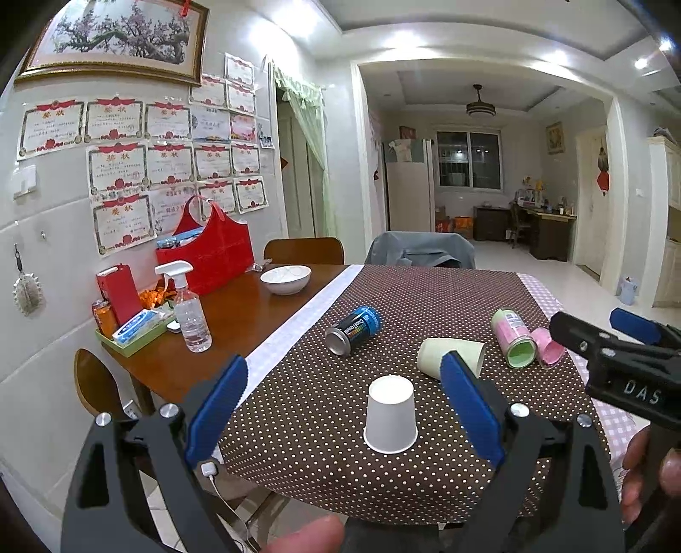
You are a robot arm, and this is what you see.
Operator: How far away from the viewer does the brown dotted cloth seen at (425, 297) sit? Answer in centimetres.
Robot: It's roughly 71.2 cm from the lens.
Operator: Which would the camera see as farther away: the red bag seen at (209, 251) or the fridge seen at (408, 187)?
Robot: My answer is the fridge.
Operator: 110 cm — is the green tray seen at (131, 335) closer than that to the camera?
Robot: Yes.
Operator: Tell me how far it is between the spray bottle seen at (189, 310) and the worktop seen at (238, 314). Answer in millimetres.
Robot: It's about 199 mm.
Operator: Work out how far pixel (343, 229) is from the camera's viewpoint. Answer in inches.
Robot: Roughly 102.9 in from the viewpoint.
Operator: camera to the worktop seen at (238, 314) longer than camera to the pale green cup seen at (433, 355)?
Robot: Yes.
